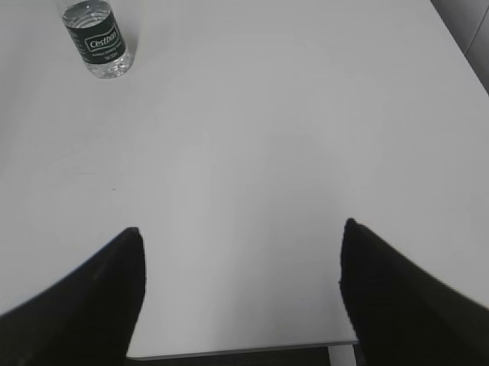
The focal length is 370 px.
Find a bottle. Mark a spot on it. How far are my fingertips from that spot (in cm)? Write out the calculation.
Where the fingertips would meet: at (242, 247), depth ~ 12.1 cm
Bottle: at (89, 19), depth ~ 44.0 cm
Forward = object depth - fingertip depth = 44.0 - 12.1 = 31.9 cm
Right of the fingertips ~ -18.2 cm
Down from the fingertips ~ -20.0 cm
Distance = sqrt(forward**2 + right**2 + down**2) = sqrt(31.9**2 + (-18.2)**2 + (-20.0)**2) = 41.8 cm
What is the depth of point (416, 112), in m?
0.431
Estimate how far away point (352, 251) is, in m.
0.108
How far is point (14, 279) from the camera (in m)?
0.348
